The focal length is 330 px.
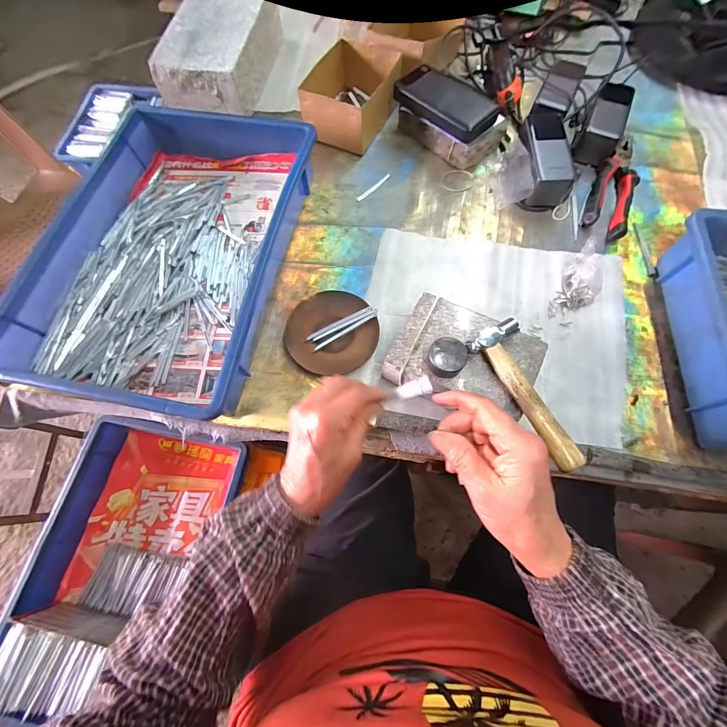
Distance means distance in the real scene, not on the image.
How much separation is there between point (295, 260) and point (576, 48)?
0.71 m

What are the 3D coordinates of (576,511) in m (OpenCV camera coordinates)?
(0.290, 0.201, 0.449)

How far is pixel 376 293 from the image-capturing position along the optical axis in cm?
45.0

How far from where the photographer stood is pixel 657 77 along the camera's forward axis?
62.7 centimetres

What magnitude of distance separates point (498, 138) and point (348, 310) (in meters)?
0.39

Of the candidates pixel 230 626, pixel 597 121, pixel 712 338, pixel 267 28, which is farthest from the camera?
pixel 267 28

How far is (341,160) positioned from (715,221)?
1.659 ft

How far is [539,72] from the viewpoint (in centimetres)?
61.2

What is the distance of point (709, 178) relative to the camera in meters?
0.51

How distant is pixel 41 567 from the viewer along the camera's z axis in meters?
0.53

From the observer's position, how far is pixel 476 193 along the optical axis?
1.673ft

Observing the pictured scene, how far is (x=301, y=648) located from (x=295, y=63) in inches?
35.03

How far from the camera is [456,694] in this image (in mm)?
218

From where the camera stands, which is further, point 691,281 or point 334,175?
point 334,175

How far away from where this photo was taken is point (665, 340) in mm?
425

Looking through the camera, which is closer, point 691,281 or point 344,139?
point 691,281

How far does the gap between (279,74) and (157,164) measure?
293 millimetres

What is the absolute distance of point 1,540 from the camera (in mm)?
834

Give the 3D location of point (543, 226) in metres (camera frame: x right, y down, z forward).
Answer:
(0.268, -0.204, 0.491)

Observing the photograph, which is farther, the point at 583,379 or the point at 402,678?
the point at 583,379

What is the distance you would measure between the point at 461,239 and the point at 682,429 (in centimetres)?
35.6

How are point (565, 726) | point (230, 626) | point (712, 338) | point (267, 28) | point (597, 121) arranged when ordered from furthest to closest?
point (267, 28) → point (597, 121) → point (712, 338) → point (230, 626) → point (565, 726)

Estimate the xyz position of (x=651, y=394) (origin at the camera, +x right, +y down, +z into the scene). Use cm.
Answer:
(34.9, 3.7, 40.0)
